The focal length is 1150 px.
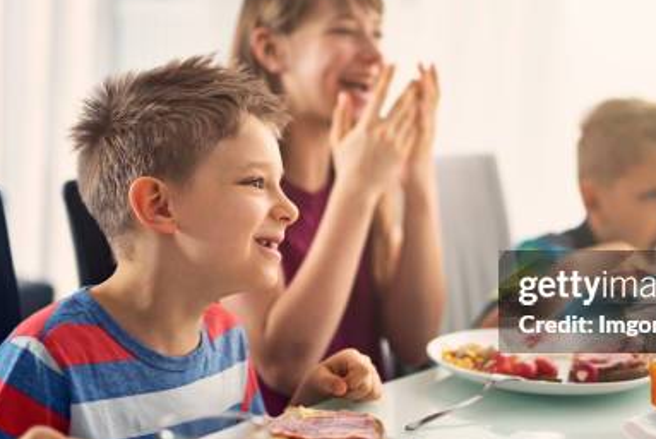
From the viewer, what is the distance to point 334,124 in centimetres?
178

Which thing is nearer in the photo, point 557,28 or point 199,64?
point 199,64

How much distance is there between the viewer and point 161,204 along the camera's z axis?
129 cm

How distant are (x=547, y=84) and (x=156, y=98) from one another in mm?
1844

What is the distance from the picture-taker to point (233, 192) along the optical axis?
129 cm

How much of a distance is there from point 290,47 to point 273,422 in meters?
0.87

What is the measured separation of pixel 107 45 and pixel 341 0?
2.19 metres

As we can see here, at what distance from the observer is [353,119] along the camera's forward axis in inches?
72.3

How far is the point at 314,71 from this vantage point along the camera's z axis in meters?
1.84

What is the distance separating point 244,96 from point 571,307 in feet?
1.80

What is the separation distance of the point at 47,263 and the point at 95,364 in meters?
2.75

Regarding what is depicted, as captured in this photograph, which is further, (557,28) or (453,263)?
(557,28)

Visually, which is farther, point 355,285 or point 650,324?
point 355,285

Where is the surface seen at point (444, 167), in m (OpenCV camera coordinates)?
(0.22, -0.10, 2.15)

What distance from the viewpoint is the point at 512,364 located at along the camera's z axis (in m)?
1.37

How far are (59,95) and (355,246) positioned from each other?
2.36m

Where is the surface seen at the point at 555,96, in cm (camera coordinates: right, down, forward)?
(60, -32, 296)

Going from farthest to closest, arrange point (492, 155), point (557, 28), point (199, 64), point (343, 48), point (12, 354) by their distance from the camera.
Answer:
point (557, 28)
point (492, 155)
point (343, 48)
point (199, 64)
point (12, 354)

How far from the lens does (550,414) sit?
128cm

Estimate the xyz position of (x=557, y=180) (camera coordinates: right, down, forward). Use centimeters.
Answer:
(61, -10, 300)

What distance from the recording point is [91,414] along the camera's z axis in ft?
3.92

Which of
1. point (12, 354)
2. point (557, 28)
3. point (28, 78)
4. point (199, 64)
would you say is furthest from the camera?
point (28, 78)

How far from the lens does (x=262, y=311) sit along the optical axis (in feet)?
5.43
